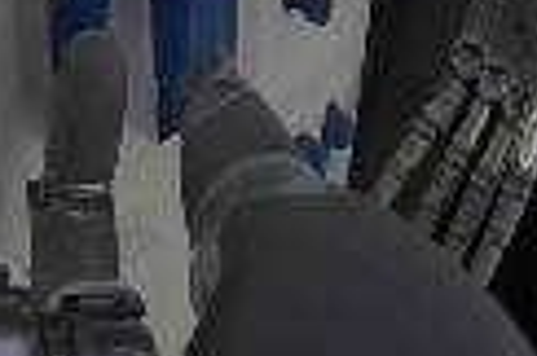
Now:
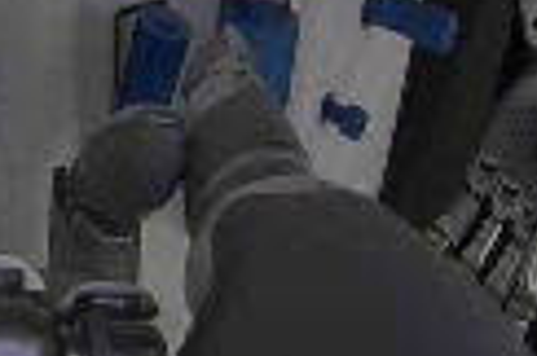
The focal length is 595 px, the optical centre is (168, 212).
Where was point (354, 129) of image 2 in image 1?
[320, 13]
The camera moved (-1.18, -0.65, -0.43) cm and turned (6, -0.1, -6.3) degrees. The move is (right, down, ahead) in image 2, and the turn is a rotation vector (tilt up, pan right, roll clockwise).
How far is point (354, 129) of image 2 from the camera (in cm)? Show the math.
Match in image 1: (320, 13)
Lens distortion: too large to triangulate
Depth ≈ 26.7 cm
